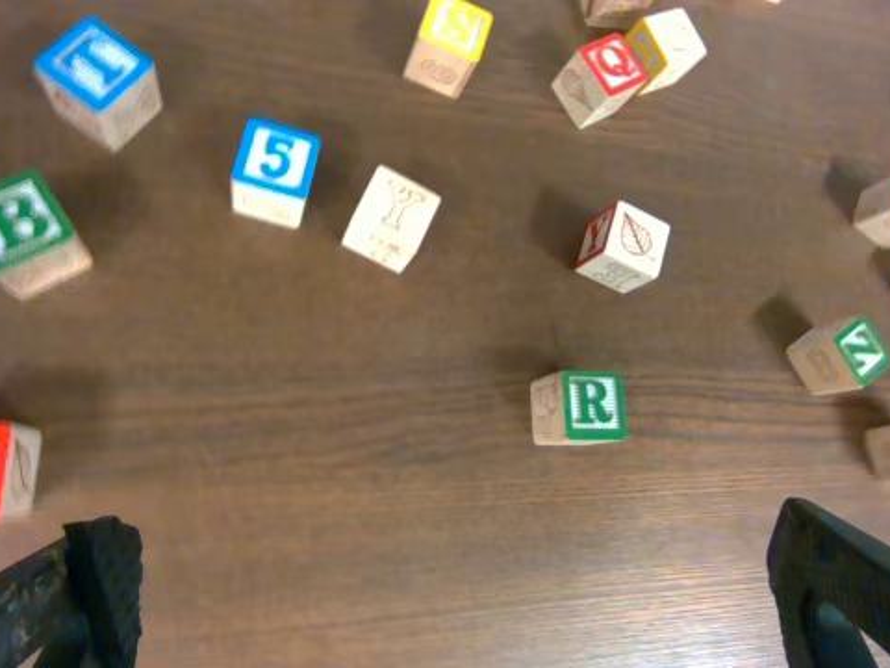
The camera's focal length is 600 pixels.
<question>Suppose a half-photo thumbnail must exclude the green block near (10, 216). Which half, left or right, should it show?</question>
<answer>right</answer>
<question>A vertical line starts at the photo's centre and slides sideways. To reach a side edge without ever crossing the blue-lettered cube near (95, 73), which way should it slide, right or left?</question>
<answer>right</answer>
